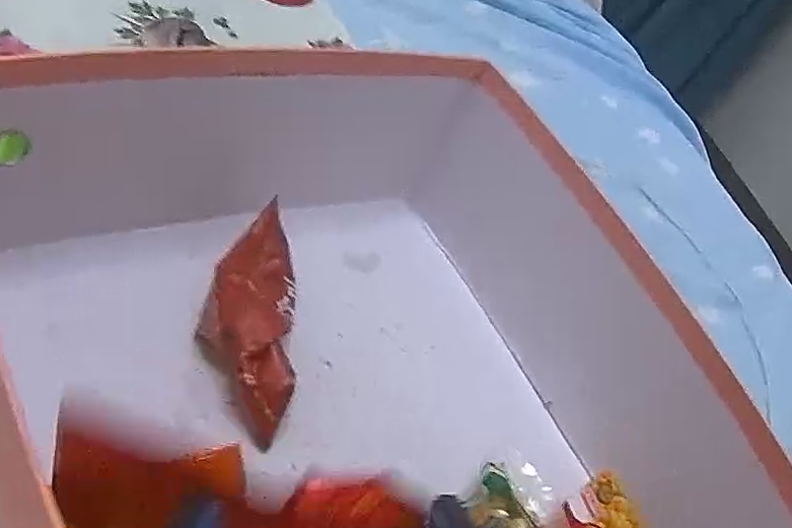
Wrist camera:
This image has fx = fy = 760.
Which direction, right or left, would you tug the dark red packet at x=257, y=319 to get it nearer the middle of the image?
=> right
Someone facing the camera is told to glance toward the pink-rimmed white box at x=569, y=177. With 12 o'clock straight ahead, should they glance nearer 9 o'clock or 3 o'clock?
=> 9 o'clock
